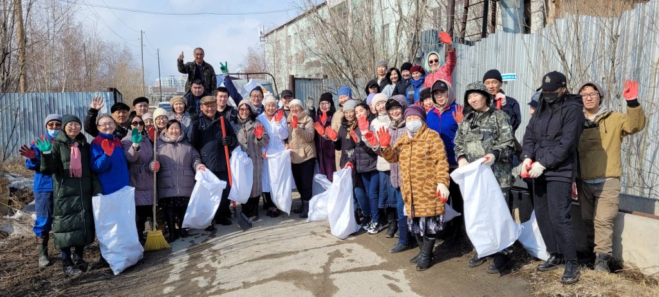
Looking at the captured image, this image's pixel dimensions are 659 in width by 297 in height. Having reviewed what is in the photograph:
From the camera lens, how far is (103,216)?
13.1 feet

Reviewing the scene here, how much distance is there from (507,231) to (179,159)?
11.8 ft

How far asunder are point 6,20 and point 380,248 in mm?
6291

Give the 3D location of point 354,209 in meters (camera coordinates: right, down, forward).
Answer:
(0.32, 0.78, 5.33)

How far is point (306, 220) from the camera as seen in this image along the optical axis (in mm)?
5605

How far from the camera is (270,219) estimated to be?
5711mm

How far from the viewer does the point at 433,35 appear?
794cm

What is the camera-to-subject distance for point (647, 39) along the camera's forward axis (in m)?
4.56

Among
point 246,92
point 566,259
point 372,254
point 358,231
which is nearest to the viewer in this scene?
point 566,259

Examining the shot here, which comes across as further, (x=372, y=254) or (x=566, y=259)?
(x=372, y=254)

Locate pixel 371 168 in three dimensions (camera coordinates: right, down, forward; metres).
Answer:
(0.48, 0.23, 4.72)

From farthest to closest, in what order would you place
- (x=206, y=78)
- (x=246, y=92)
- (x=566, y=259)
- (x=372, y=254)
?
(x=246, y=92) → (x=206, y=78) → (x=372, y=254) → (x=566, y=259)

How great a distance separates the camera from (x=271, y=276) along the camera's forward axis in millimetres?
3756

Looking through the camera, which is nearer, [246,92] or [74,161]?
[74,161]

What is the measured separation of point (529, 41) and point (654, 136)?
2084mm

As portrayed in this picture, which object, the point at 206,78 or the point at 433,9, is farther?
the point at 433,9

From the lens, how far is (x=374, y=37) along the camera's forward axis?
29.3 ft

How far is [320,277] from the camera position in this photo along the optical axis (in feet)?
12.2

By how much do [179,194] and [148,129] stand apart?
2.83ft

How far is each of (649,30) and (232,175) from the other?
16.8 ft

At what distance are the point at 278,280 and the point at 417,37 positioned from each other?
6.17 metres

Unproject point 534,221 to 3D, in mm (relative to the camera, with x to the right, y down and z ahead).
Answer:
(1851, 662, 3742)

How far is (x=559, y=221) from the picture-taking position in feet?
10.8
